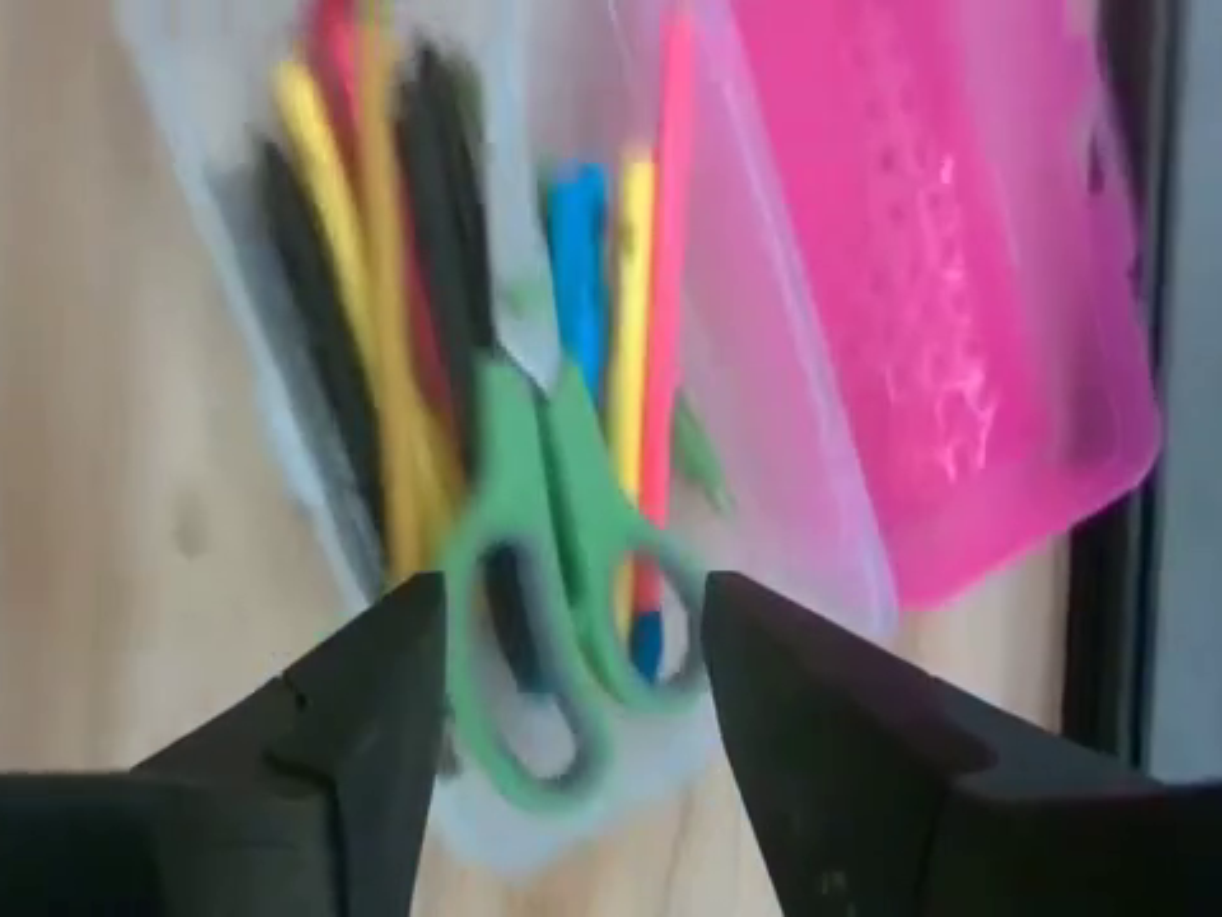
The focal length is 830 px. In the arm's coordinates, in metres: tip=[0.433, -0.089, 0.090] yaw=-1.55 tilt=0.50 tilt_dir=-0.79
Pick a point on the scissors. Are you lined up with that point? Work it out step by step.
Scissors: pixel (551, 510)
Going straight down, the gripper lands at: (416, 540)
Error right in the picture ≈ 0.029 m
Error up in the picture ≈ 0.006 m
Picture right, in the arm's axes = (cos(yaw), sin(yaw)) = (cos(-1.55), sin(-1.55)) = (0.021, -1.000)
Picture up, in the arm's axes = (-sin(yaw), cos(yaw)) = (1.000, 0.021)
Move = error right × picture right + error up × picture up = 0.029 × (0.021, -1.000) + 0.006 × (1.000, 0.021) = (0.007, -0.029) m
Goal = tip + move = (0.433, -0.089) + (0.007, -0.029) = (0.440, -0.118) m
Length of the move = √(0.007² + (-0.029)²) = 0.030 m
Lined up (within 0.02 m)? 0.030 ≥ 0.02, so no
